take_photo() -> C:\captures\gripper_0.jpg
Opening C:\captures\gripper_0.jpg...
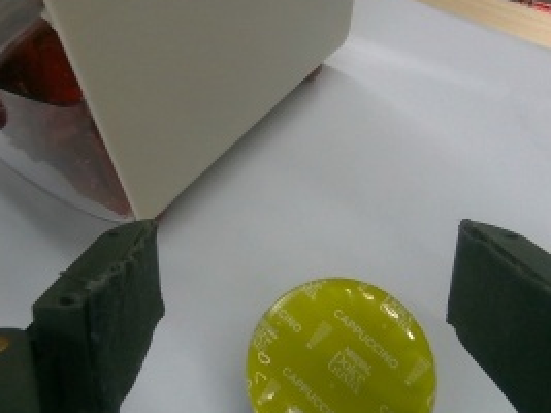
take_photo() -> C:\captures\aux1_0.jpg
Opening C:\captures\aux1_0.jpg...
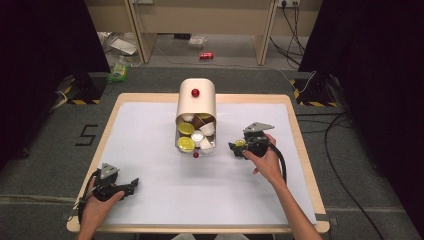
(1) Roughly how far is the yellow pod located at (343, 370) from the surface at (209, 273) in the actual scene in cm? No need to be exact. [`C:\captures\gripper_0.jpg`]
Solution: ~8 cm
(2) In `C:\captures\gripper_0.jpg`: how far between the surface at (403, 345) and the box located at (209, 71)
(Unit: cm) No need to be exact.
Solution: ~11 cm
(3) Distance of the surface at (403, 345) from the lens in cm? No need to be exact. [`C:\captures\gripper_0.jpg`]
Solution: ~13 cm
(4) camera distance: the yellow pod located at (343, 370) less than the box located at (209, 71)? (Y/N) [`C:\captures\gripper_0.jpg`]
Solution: Y
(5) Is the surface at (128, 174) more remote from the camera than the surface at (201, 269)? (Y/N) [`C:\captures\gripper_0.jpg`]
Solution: N
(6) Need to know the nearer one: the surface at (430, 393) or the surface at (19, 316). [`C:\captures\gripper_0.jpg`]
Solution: the surface at (430, 393)
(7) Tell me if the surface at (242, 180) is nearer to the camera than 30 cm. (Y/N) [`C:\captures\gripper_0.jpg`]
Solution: Y
